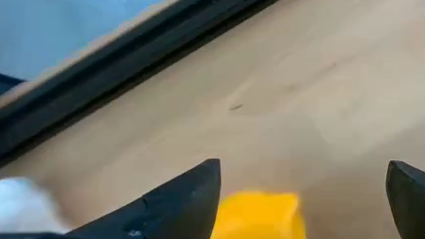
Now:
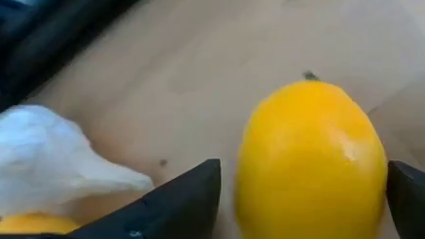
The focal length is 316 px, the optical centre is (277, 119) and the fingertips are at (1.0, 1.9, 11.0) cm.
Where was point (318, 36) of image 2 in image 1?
[256, 137]
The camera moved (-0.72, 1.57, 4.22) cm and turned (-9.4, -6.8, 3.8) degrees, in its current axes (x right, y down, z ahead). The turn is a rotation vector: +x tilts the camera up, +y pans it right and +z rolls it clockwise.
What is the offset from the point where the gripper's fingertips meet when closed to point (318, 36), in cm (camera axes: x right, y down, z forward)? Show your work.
Same point in image 1: (256, 137)
Lens distortion: small
Without the rotation = (256, 137) rotated by (9.4, 6.8, -3.8) degrees = (293, 85)
Parallax in y = 85 - 36 = 49 px
Pixels from centre = 85 - 119 = -34 px
Depth = (focal length * move down - pixels from centre * move ahead) / parallax = (316 * 1.57 - (-34) * 4.22) / 49 = (496.12 - (-143.48)) / 49 = 639.6 / 49 = 13.1 cm
Right of the camera = (x - centre x) * depth / focal length = (318 - 277) * 13.1 / 316 = 1.7 cm
Down from the camera = (y - centre y) * depth / focal length = (36 - 119) * 13.1 / 316 = -3.4 cm
From the fingertips = (right, down, depth) - fingertips = (1.7, -3.4, 13.1) - (1.0, 1.9, 11.0) = (0.7, -5.3, 2.1) cm
If I closed now, would that point be between the fingertips? no
